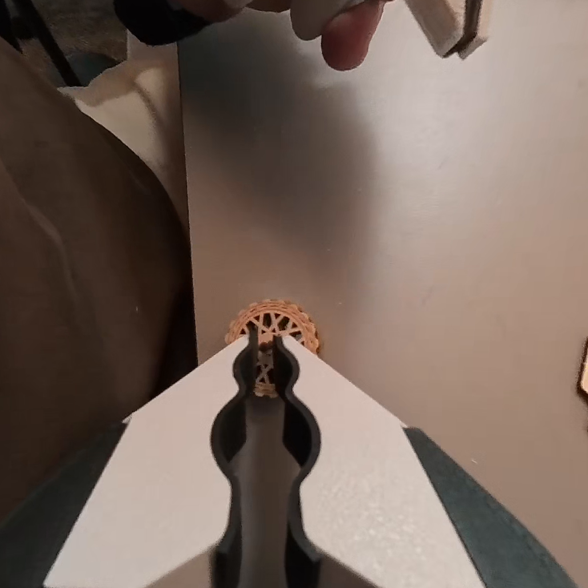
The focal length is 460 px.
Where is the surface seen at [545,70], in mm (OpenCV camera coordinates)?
(101, -86, 214)

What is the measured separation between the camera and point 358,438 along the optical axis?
8.8cm

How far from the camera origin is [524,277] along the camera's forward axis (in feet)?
0.588

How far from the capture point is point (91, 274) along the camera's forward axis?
17.4 cm

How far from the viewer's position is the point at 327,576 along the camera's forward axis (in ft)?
0.207

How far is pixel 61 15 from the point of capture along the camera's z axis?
1.229 metres

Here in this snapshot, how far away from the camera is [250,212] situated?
19.4cm

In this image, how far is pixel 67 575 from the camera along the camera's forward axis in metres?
0.058

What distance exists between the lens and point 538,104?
208mm

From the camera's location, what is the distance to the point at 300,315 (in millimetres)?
168
